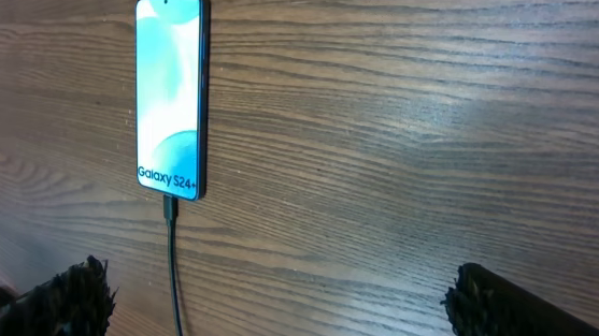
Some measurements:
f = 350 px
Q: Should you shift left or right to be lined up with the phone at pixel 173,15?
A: left
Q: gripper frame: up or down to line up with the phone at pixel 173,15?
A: up
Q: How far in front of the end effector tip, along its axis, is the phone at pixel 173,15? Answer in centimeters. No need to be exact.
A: about 21 cm
